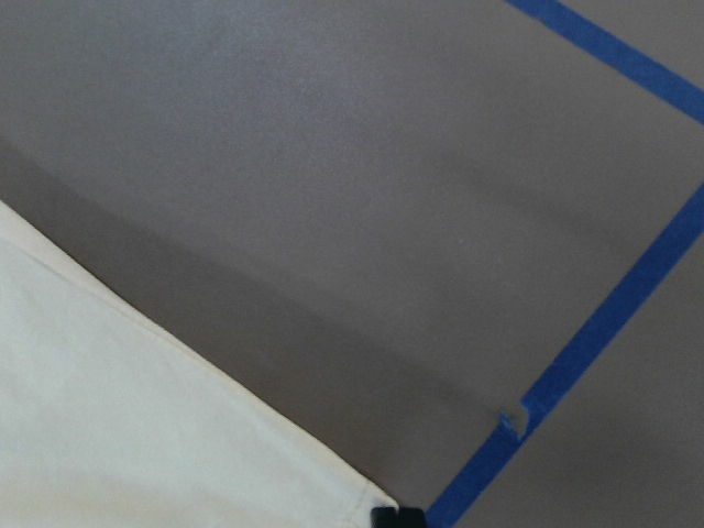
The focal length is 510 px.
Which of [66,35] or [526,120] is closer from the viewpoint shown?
[526,120]

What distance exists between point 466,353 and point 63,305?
17.3cm

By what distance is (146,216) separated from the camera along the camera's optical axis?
222 millimetres

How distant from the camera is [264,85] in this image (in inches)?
8.48

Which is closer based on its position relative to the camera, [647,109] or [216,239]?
[647,109]

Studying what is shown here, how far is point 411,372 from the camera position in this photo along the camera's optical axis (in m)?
0.190

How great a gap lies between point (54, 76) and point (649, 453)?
29.4cm

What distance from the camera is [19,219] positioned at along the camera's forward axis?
235 mm

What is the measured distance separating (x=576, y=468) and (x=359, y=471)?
7.7cm

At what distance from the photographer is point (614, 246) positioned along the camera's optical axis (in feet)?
0.587

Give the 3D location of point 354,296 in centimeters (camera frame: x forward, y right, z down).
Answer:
(19.8, 0.1, 1.3)

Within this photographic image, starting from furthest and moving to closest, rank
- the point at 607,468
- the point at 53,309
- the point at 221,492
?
the point at 53,309
the point at 221,492
the point at 607,468

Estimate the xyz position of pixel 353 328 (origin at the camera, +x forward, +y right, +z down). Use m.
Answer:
(0.197, 0.000, 0.026)

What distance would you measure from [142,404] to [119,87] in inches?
5.56

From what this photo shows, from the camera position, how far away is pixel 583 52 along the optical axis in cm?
18.8

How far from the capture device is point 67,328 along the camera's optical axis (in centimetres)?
22.1

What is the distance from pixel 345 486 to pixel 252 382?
5.4 centimetres

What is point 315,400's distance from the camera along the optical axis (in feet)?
0.647

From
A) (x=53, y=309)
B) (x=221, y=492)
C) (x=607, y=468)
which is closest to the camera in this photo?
(x=607, y=468)

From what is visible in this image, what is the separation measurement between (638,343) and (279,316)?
0.131 metres

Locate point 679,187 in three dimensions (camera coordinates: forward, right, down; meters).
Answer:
(0.176, 0.113, -0.026)

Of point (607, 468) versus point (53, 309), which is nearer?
point (607, 468)

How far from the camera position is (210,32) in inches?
8.81
